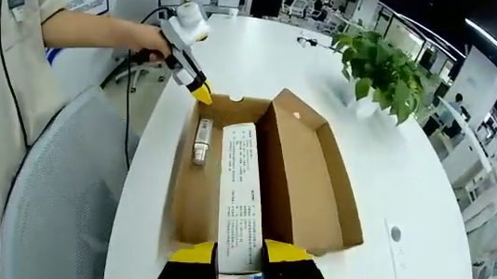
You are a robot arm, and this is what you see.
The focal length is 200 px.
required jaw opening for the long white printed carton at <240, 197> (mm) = 27
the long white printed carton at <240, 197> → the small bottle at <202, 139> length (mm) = 264
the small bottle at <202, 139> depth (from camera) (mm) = 377
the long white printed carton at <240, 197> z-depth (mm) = 131
